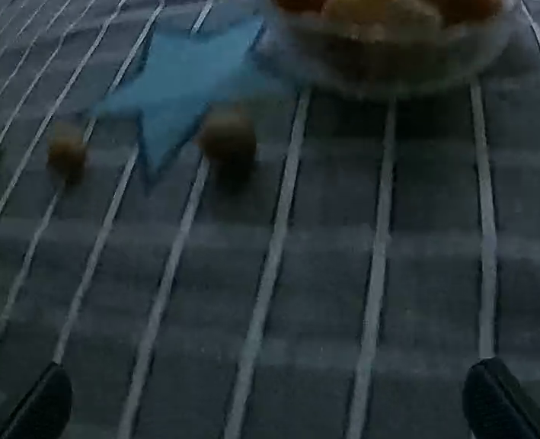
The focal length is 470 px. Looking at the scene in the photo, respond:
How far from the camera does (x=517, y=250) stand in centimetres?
14.8

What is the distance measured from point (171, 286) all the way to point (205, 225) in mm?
28

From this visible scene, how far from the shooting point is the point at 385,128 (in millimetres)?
191

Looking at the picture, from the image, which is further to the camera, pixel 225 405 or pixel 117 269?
pixel 117 269

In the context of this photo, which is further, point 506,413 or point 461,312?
point 461,312

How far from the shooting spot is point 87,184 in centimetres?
21.7

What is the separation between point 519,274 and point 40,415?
0.15 m

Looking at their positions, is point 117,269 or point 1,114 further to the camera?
point 1,114

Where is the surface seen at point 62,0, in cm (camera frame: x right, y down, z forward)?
(-18.7, -20.0, 36.3)

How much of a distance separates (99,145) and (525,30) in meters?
0.23

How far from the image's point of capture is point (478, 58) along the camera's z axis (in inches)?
6.83

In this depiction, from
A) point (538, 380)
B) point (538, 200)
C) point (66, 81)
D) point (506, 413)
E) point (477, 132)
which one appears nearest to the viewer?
point (506, 413)

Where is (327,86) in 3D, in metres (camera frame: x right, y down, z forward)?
(0.026, -0.060, 0.203)

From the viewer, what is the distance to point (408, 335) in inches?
5.66

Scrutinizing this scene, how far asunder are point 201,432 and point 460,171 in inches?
5.29

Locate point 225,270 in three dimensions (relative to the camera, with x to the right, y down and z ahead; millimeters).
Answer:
(-17, 19, 173)

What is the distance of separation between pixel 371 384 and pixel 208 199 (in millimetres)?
100

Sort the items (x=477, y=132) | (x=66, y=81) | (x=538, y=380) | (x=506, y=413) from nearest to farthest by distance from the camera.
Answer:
(x=506, y=413), (x=538, y=380), (x=477, y=132), (x=66, y=81)

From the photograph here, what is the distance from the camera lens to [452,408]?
128 mm

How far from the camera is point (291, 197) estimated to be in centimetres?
18.4

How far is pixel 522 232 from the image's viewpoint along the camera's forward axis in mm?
151

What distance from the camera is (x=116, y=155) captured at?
0.22 meters

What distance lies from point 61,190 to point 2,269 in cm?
5.0
